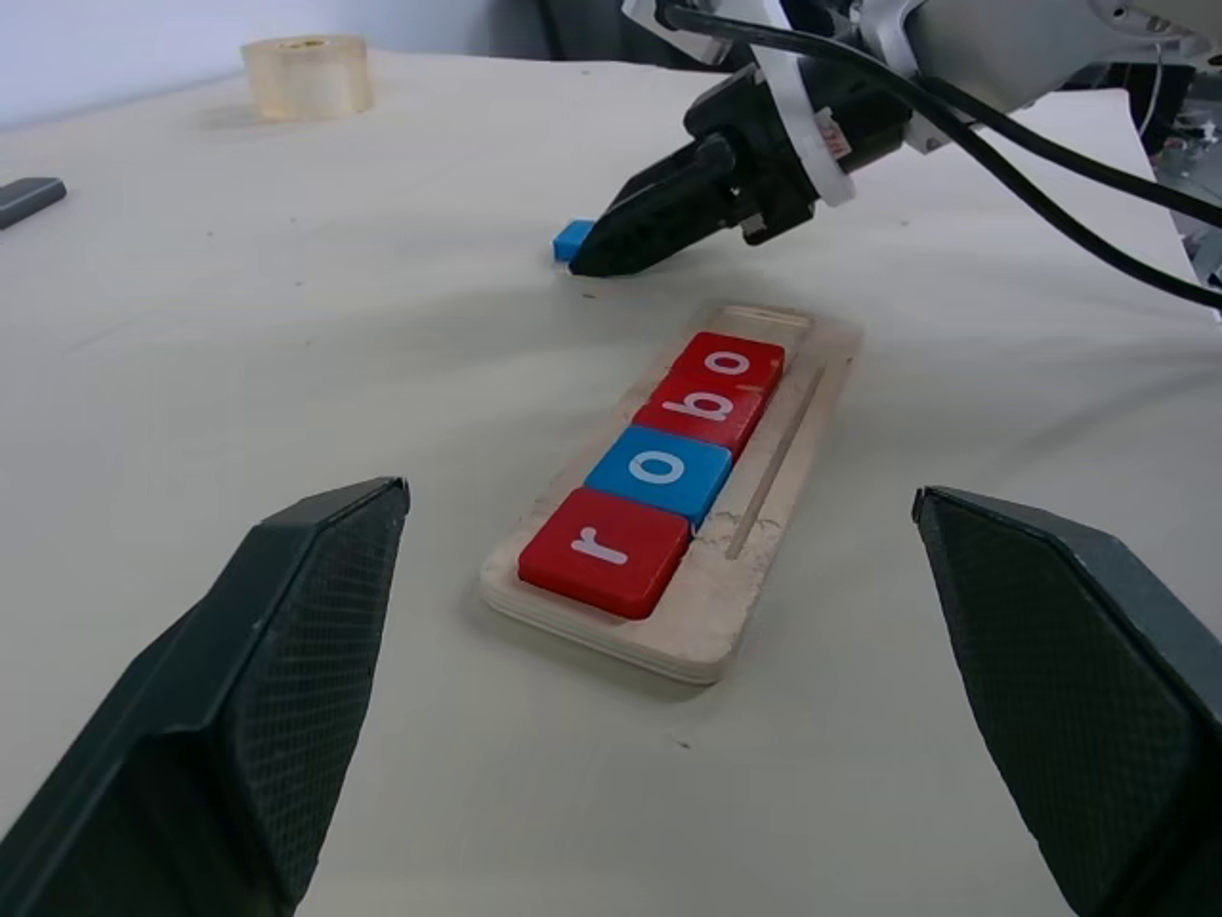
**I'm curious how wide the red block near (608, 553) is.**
1.3 in

